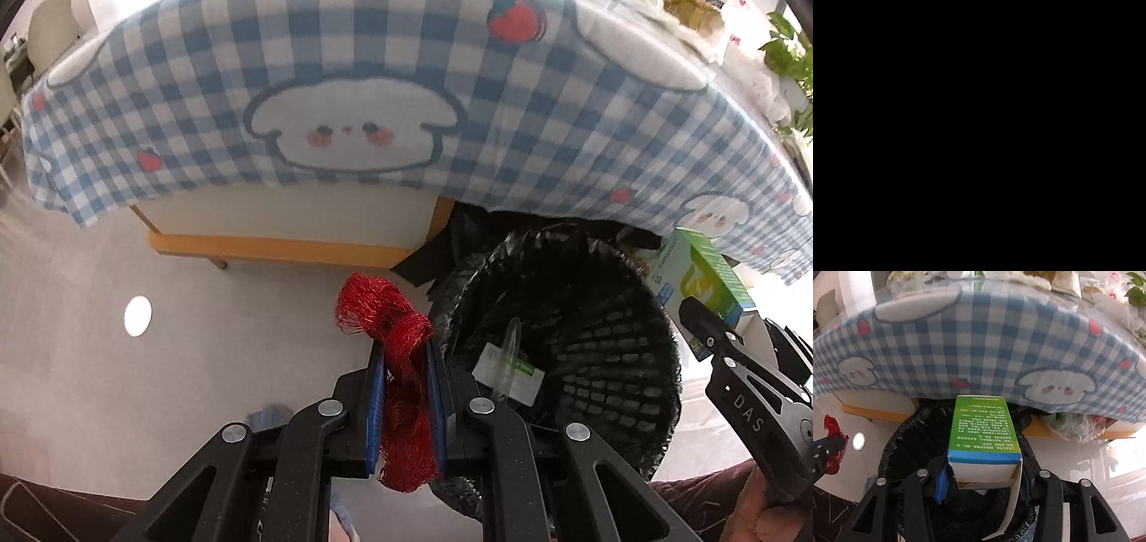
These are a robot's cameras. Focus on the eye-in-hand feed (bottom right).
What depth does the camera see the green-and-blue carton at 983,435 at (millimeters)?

About 94 mm.

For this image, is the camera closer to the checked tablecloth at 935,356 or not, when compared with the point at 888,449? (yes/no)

Yes.

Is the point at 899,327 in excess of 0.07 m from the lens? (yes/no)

Yes.

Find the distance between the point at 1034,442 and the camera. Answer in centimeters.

About 49.7 cm.

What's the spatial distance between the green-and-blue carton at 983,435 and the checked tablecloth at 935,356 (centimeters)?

About 11.4 cm.

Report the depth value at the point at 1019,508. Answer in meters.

About 0.205 m.

